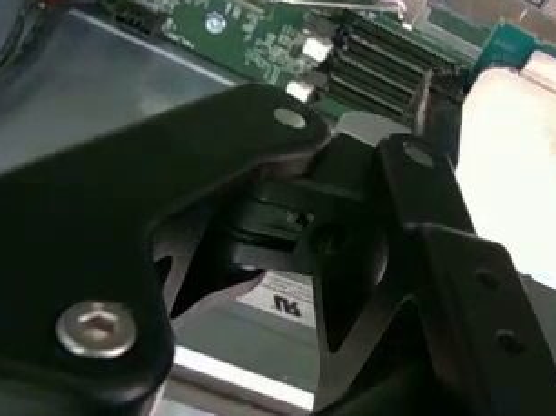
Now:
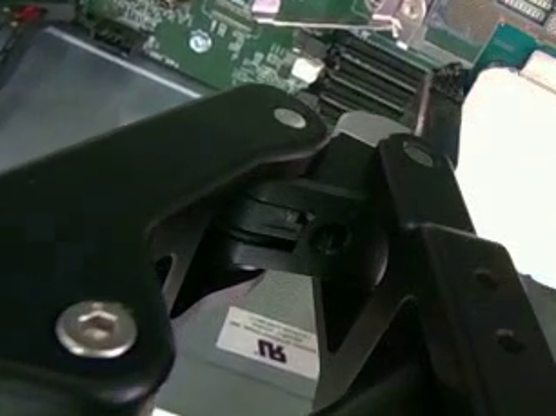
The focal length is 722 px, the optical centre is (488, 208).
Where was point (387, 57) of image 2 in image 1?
[393, 37]
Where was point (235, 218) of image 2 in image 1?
on the gripper
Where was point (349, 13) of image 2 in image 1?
out of view
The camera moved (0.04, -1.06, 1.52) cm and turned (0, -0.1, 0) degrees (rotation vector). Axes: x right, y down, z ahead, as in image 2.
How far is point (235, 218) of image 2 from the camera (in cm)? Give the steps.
Same point in image 1: it moves with the camera, so can't triangulate
Estimated depth ≈ 10.0 cm
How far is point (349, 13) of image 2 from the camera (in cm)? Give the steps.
Same point in image 1: out of view, so can't triangulate
Estimated depth ≈ 26.1 cm
